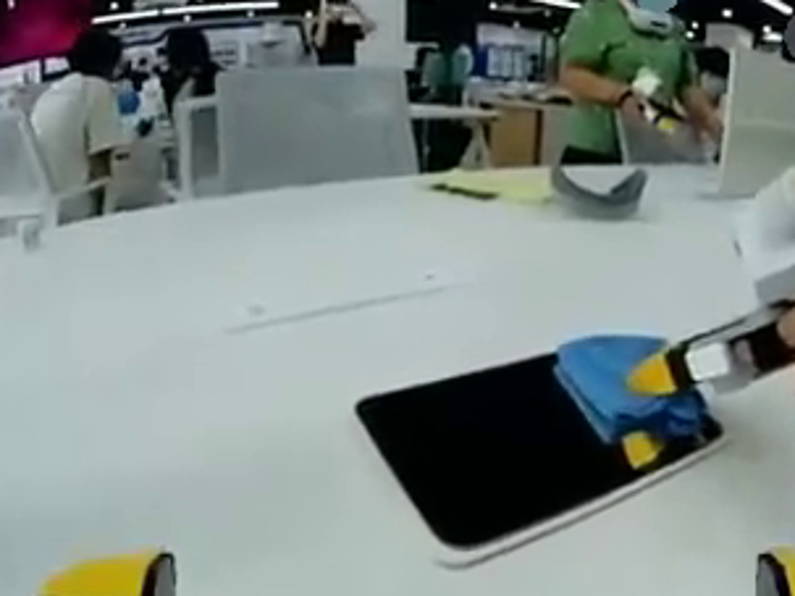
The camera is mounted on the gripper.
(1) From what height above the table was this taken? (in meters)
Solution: 0.234 m.
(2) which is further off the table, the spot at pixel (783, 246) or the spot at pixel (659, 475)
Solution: The spot at pixel (783, 246).
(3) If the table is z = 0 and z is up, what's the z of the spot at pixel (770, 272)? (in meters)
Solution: 0.138 m.
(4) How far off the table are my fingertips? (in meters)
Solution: 0.135 m.
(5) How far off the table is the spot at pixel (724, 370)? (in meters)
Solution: 0.070 m.
